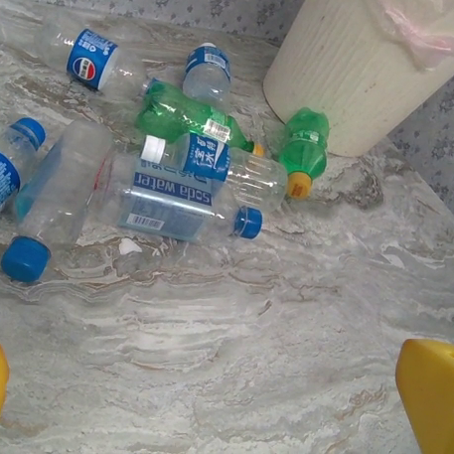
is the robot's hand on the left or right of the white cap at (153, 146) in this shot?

right

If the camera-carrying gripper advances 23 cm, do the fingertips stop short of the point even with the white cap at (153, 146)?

Yes

